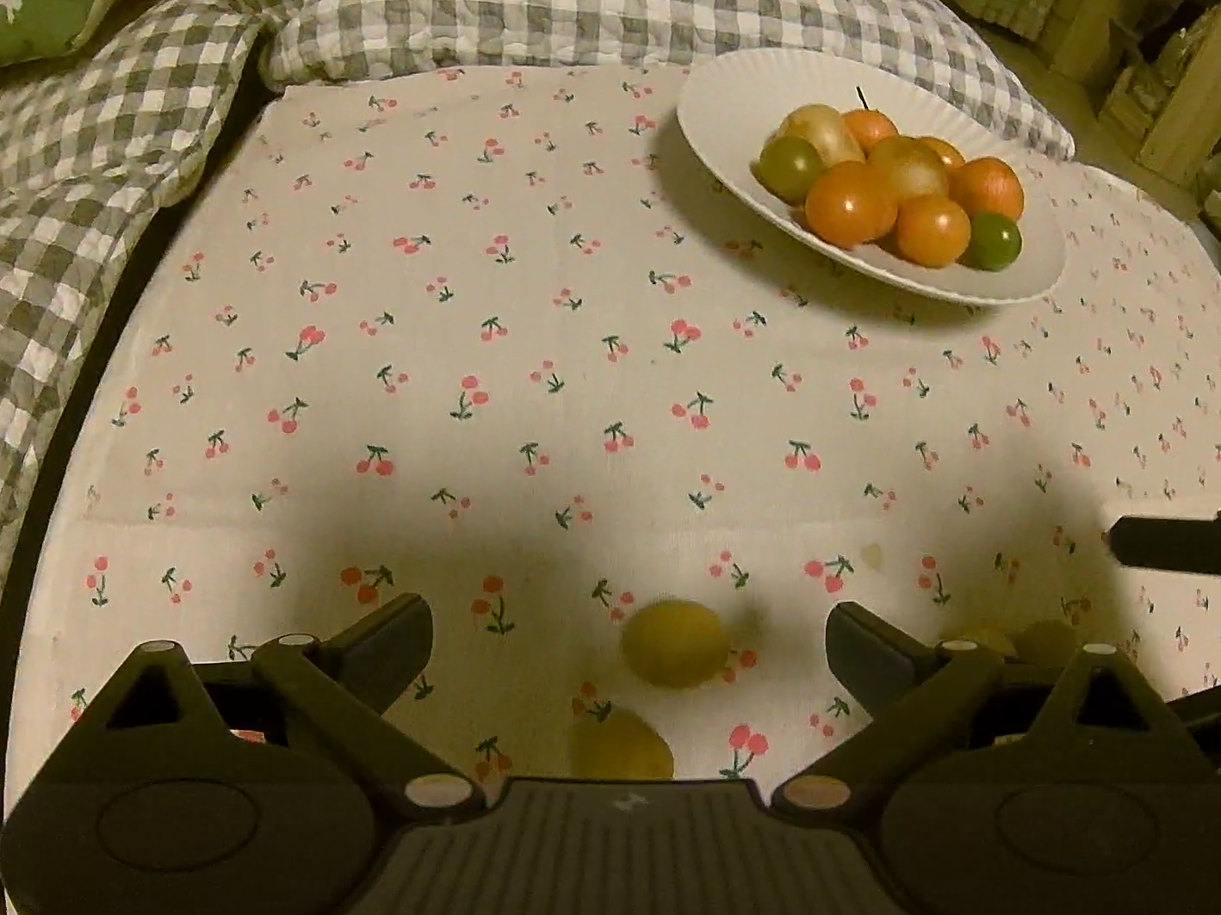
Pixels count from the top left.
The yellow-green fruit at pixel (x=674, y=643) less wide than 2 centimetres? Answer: No
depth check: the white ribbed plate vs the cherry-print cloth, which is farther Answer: white ribbed plate
